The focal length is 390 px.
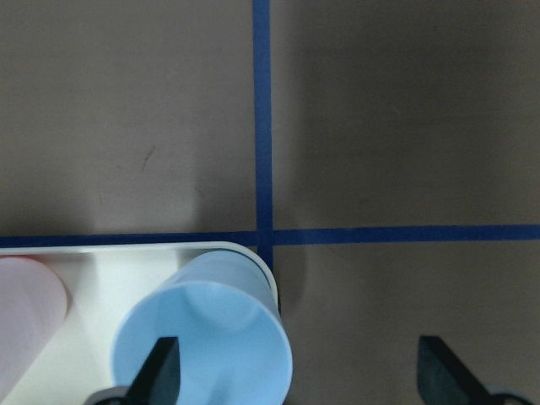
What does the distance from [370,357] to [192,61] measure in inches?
7.88

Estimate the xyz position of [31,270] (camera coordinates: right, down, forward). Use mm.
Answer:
(-136, 39, 219)

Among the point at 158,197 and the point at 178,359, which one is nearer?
the point at 178,359

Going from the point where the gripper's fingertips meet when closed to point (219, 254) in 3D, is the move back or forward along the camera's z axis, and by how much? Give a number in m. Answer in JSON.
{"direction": "forward", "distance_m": 0.057}

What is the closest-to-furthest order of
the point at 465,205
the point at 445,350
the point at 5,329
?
the point at 445,350 → the point at 5,329 → the point at 465,205

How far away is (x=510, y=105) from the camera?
0.215 metres

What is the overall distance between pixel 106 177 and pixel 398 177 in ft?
0.539

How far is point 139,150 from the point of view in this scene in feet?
0.713

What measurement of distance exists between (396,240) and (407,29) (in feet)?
0.378

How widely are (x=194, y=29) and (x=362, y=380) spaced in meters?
0.224

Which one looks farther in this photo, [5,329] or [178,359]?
[5,329]

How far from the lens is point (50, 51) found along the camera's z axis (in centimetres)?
20.4

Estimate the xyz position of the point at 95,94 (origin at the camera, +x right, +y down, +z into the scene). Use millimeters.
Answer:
(-96, -58, 211)

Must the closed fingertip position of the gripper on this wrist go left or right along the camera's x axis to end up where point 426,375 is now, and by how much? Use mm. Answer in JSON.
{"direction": "right", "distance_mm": 42}

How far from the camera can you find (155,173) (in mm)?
219

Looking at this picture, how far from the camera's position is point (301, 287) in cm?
22.9

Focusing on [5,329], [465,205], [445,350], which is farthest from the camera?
[465,205]

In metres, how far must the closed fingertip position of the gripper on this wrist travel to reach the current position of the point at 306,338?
0.077

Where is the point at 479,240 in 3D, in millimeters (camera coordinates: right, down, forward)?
(120, 23, 227)

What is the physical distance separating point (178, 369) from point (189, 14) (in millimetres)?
170

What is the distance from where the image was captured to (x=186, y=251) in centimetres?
22.5

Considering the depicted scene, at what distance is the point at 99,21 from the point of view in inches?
7.97

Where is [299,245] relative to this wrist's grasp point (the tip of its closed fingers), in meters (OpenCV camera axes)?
(0.003, -0.033, 0.065)

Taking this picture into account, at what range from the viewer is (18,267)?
0.217 meters

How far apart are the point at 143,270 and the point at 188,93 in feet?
0.340

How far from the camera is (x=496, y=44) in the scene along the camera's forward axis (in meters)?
0.209

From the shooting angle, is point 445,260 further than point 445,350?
Yes
